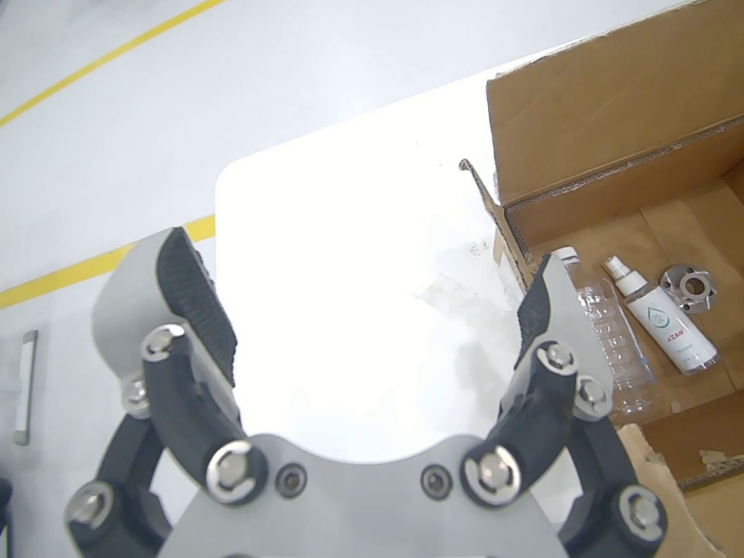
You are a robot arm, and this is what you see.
What is the true 3D distance from the box at pixel [682, 136] to the bottle at pixel [650, 304]? Measure in cm. Just the number. 17.8
Does the bottle at pixel [650, 304] surpass 9 centimeters in width? Answer yes or no. No
How far from the camera would you say the box at pixel [682, 136] is? Measure in cm. Just the number. 26.9
